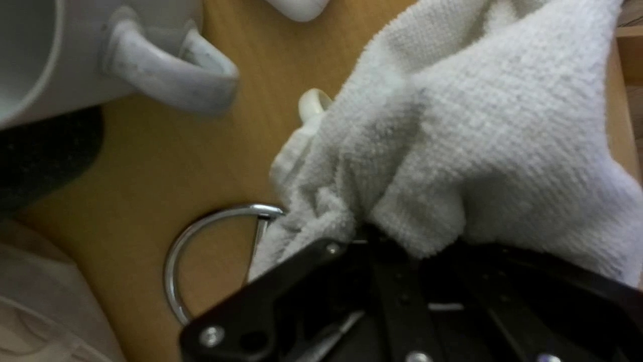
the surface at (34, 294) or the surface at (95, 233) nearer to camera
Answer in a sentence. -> The nearer one is the surface at (34, 294).
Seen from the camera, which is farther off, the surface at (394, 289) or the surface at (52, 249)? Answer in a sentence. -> The more distant is the surface at (52, 249).
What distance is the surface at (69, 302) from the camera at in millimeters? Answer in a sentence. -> The depth is 234mm.
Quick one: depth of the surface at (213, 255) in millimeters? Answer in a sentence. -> Its depth is about 259mm.
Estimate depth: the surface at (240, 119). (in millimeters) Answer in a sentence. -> The depth is 226mm.
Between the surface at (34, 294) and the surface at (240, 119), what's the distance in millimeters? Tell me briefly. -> Roughly 158mm.
